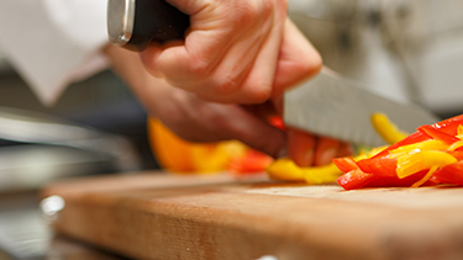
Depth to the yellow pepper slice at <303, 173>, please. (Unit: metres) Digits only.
0.731
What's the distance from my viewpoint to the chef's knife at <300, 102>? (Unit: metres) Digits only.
0.751
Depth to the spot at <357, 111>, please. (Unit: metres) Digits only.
0.773
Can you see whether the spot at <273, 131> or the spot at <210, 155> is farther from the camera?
spot at <210, 155>
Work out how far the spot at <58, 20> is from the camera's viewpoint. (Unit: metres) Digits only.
0.942
